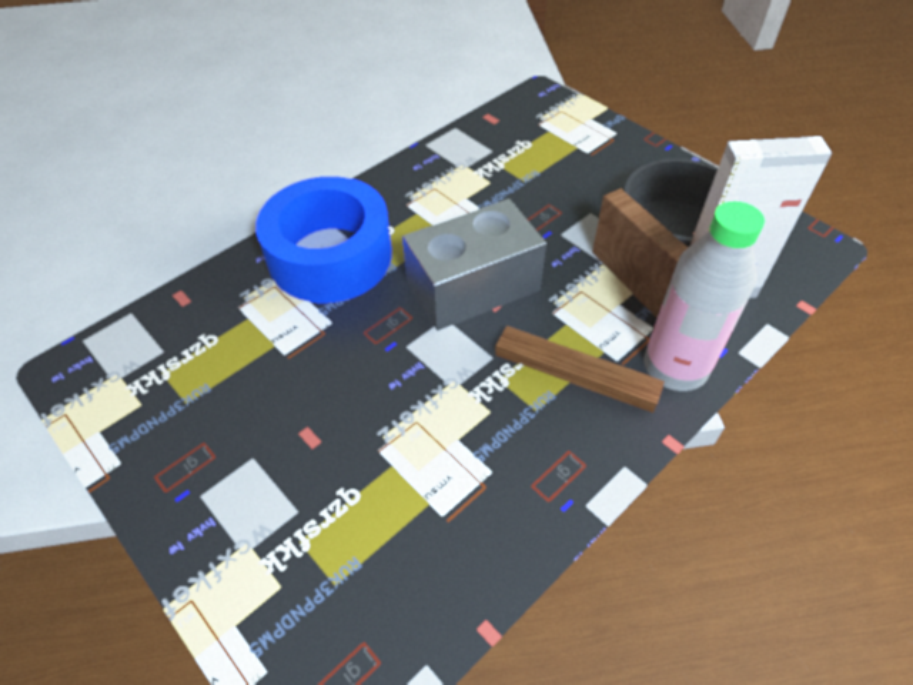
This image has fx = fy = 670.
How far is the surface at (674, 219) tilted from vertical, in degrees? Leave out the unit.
90
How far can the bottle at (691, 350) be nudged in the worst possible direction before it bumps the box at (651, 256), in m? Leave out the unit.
0.01
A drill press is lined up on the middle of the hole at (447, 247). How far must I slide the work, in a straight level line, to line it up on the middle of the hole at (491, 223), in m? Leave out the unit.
0.05
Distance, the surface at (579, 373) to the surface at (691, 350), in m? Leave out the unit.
0.08
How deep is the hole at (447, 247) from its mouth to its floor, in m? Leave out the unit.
0.01
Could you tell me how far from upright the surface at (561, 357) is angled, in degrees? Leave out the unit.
90
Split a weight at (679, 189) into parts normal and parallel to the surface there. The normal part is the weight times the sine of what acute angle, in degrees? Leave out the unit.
5
